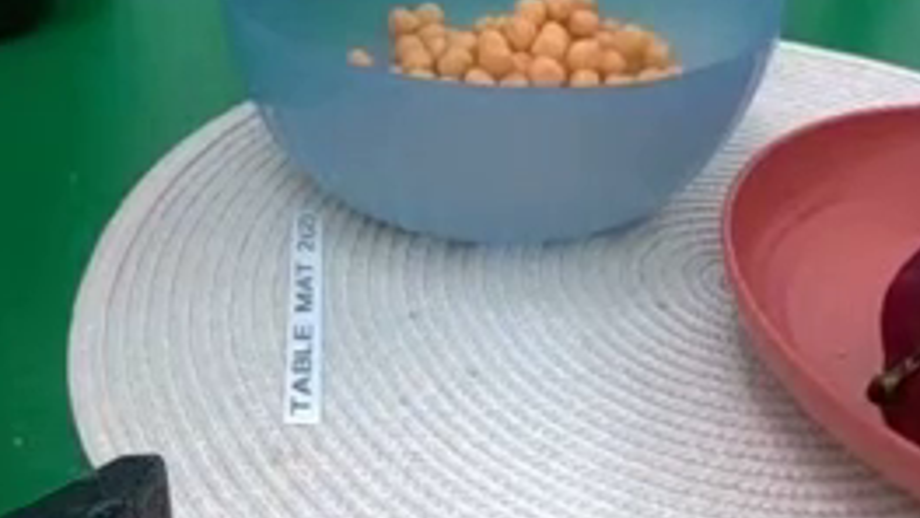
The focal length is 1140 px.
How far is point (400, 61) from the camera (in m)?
0.400
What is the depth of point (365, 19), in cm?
41.6
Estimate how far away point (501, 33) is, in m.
0.393
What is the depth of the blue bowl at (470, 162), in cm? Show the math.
Physical size ≈ 14.8 cm
Edge pixels: (239, 64), (764, 64)
Size in pixels = 764 - 239 = 525 px
Distance from the camera = focal length * physical size / size in pixels = 1140 * 14.8 / 525 = 32.1 cm
